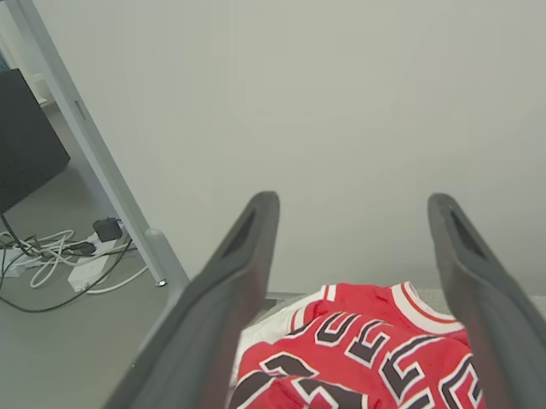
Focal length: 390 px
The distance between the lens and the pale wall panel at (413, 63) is 47.5 cm.
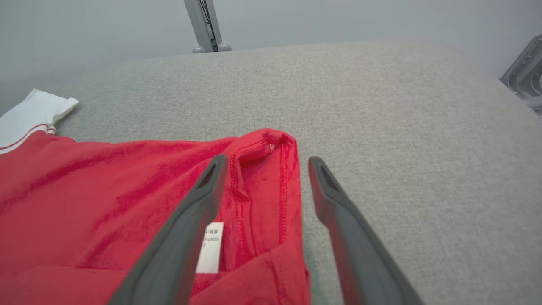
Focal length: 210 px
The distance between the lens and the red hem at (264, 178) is 17.0 cm.
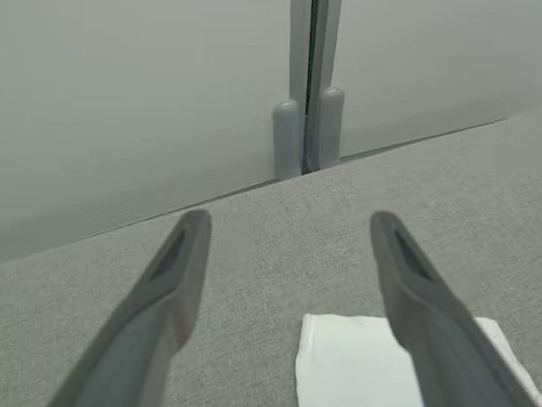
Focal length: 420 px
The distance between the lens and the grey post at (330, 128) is 65.0 cm.
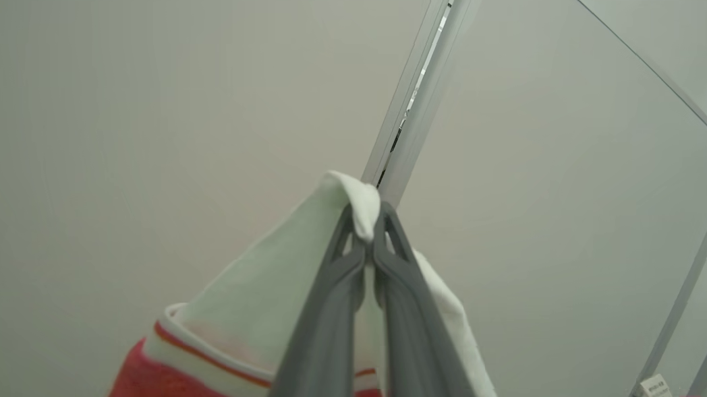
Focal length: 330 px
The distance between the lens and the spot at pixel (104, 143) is 38.0 cm.
